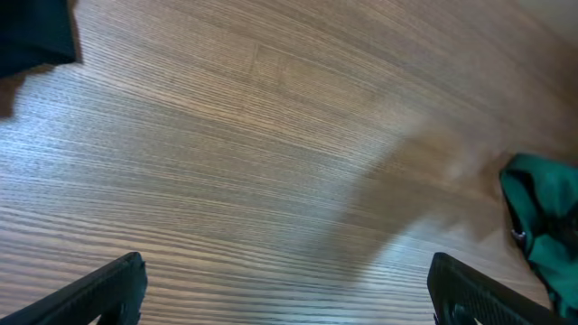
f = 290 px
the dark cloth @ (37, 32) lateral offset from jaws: 20 cm to the left.
